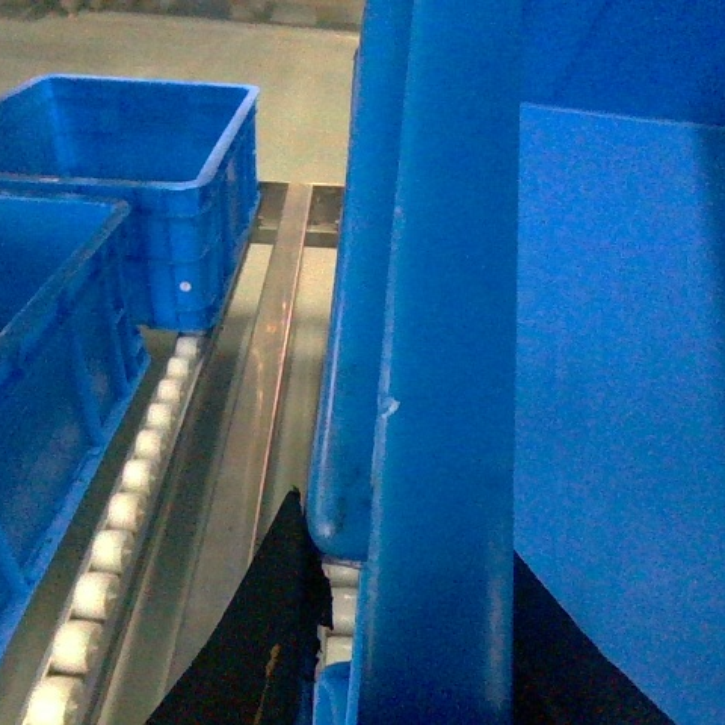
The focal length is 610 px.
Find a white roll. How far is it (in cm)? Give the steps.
Pixel: (76, 641)
Endpoints: (53, 641), (97, 652)
Size in pixels = sqrt((97 - 53)^2 + (652 - 641)^2) = 45 px
True size ≈ 3.0 cm
Depth = focal length * true size / size in pixels = 610 * 3.0 / 45 = 40.7 cm
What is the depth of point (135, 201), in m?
0.54
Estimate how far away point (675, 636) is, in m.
0.20
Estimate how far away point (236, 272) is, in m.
0.72
